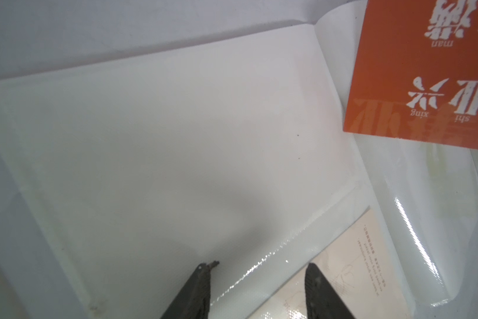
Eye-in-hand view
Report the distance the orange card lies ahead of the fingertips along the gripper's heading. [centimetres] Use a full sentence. Measured along the approach axis, the fingertips are short of the orange card by 6.7 cm.
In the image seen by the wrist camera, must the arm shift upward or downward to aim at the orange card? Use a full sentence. Going by the hand-eye camera, the hand must shift toward the orange card up.
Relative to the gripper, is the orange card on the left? Nope.
